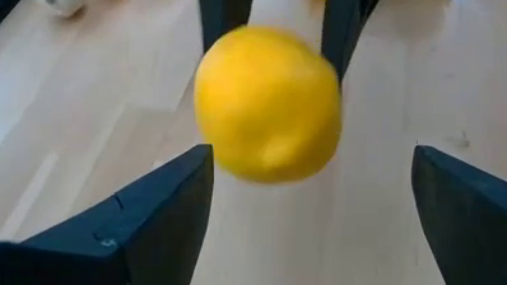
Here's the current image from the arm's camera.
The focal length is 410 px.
[request] Is the yellow lemon at (265, 85) small enough across to fit a 0.02 m opening? Answer yes or no.
[reply] No.
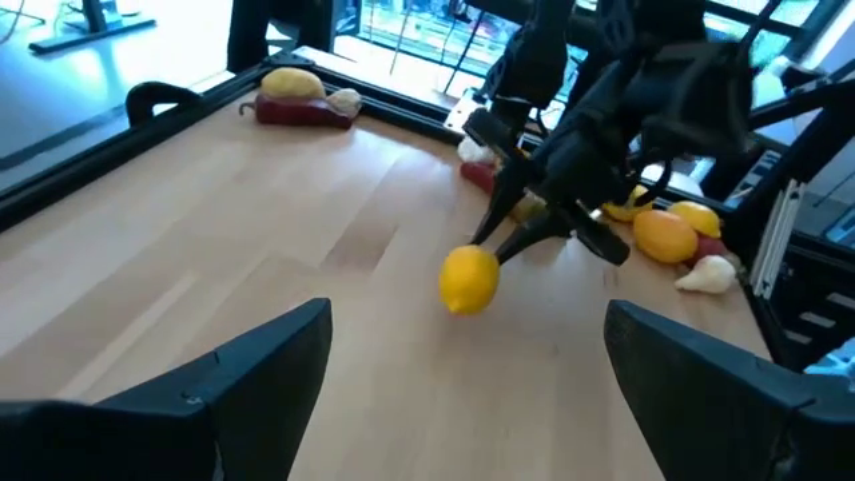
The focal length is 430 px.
[request] Is the whitish garlic bulb at (711, 278) small enough across to fit a 0.022 m opening? Answer yes or no.
[reply] No.
